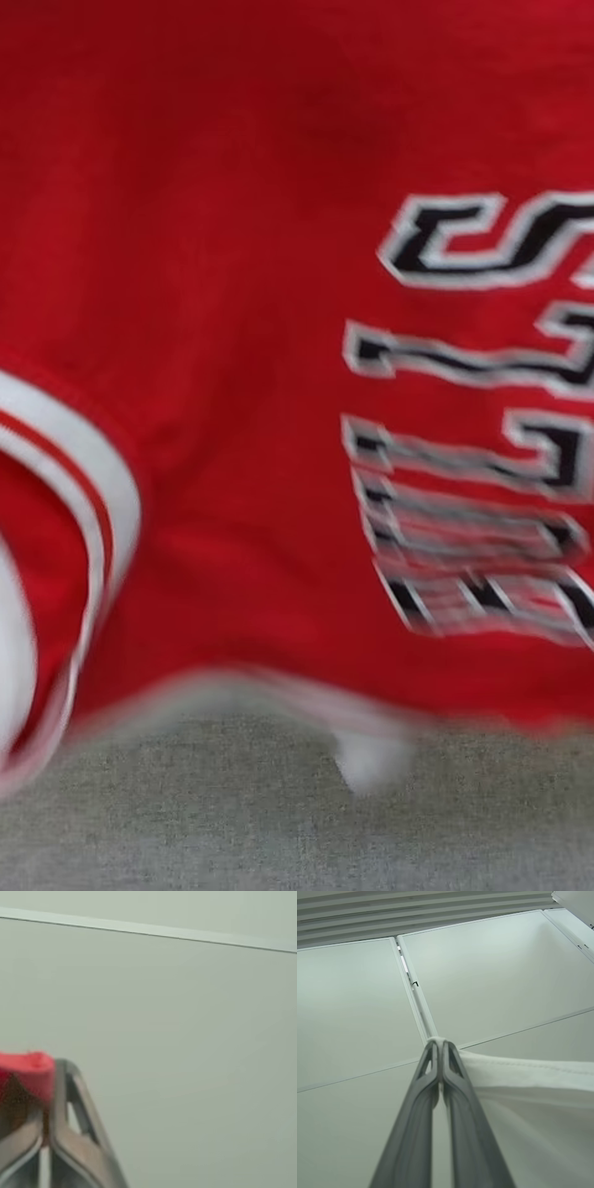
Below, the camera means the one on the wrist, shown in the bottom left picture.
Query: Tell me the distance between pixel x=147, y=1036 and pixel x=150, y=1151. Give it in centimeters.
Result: 17.4 centimeters.
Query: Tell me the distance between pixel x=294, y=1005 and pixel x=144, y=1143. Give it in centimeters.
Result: 32.7 centimeters.
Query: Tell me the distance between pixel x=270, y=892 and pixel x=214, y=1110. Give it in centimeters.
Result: 37.8 centimeters.
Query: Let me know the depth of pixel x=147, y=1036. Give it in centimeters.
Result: 73.5 centimeters.
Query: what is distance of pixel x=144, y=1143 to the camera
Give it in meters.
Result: 0.699 meters.
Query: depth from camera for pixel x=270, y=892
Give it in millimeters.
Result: 830 millimeters.
